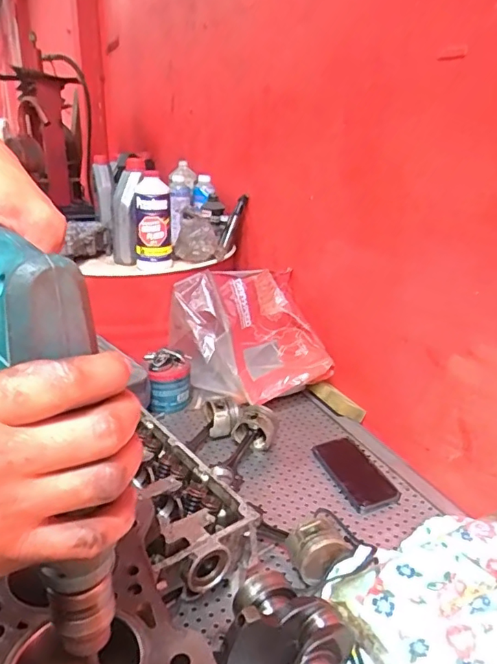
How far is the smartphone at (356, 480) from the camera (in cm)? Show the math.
Edge pixels: (325, 442), (383, 507)
Real span parallel to the image plane ≈ 14.8 cm
Span in the image = √((383 − 325)² + (507 − 442)²) = 87 px
Focal length ≈ 520 px
Distance = focal length × real span / span in the image = 520 × 14.8 / 87 = 88.5 cm
